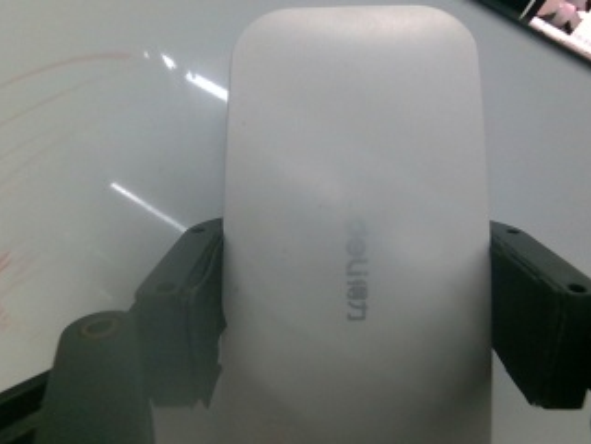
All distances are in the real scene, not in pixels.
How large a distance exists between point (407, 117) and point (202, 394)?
0.233ft

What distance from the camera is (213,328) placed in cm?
8.1

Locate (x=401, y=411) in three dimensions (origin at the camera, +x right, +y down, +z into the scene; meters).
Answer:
(0.022, 0.039, 0.082)

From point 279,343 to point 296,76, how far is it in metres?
0.059

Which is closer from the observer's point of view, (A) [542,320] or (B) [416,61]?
(A) [542,320]

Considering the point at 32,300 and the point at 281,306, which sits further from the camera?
the point at 32,300

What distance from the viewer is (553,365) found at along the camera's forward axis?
68 mm

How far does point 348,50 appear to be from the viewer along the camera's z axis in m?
0.091

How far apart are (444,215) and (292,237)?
0.108 feet

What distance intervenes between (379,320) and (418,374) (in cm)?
1.4

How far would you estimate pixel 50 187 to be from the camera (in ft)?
0.445

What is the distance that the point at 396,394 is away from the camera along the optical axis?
0.269 ft

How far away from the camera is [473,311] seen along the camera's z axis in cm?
8.3

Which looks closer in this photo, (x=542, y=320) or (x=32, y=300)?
(x=542, y=320)

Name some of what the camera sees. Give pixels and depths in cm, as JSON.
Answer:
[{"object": "eraser", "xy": [357, 232], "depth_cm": 8.5}]

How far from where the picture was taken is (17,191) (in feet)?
0.433

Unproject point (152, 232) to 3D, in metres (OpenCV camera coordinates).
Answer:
(-0.049, 0.003, 0.140)

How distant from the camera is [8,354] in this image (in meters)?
0.125
